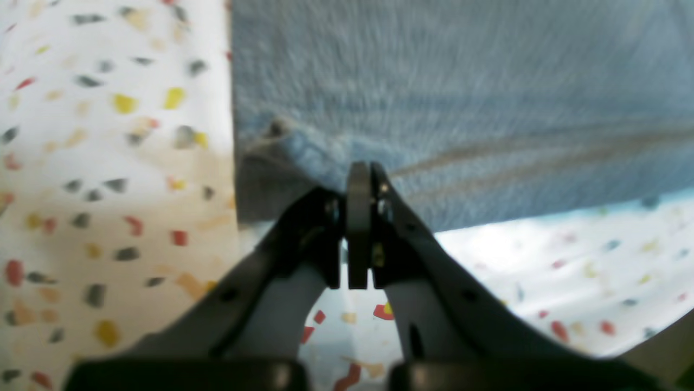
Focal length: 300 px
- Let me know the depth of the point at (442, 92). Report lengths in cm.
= 16.9
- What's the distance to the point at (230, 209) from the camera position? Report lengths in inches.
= 6.2
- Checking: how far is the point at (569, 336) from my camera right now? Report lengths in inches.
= 6.7
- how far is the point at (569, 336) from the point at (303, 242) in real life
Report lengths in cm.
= 17.7
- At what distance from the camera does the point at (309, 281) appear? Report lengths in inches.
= 3.6
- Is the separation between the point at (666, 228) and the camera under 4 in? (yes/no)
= No.
